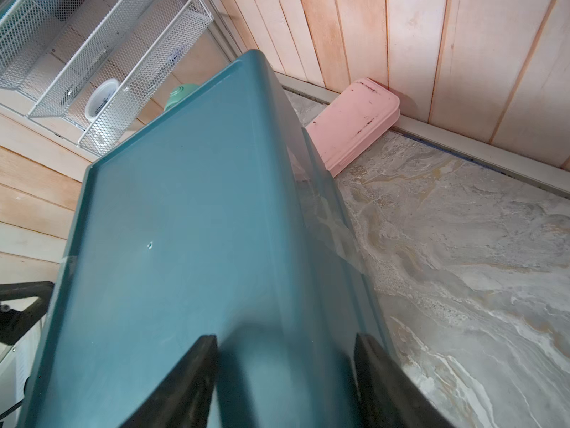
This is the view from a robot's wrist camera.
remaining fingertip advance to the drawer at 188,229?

~4.8 cm

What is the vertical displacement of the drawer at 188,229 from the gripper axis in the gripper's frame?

Up: 2.2 cm

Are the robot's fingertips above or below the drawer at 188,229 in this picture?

Below

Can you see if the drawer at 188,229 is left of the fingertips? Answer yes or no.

Yes

